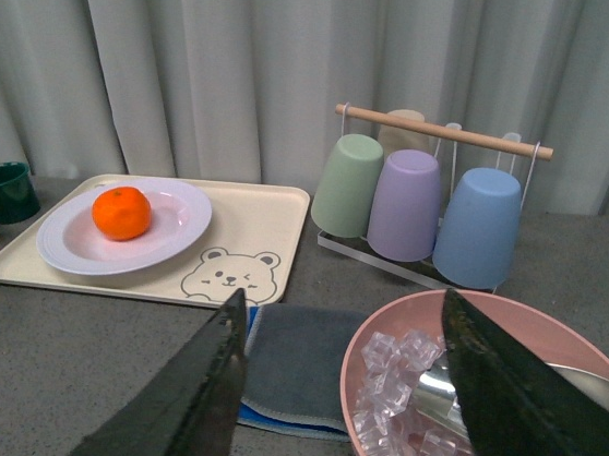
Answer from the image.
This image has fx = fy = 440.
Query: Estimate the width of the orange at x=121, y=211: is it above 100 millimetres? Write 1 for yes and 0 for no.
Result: 0
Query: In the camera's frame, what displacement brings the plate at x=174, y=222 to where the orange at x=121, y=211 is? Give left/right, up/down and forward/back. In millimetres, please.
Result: left: 50, then up: 17, then back: 69
